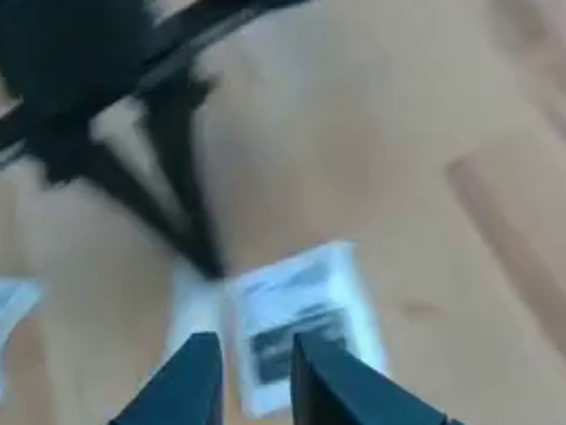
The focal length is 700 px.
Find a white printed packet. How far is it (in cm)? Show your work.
Location: (300, 295)
Edge pixels: (235, 348), (370, 308)
Apparent span = √((370 − 235)² + (348 − 308)²) = 141 px
Actual span ≈ 5.2 cm
Depth = focal length × actual span ÷ apparent span = 700 × 5.2 ÷ 141 = 25.8 cm
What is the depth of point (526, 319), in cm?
23.0
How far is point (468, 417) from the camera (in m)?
0.224
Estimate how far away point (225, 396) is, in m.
0.258
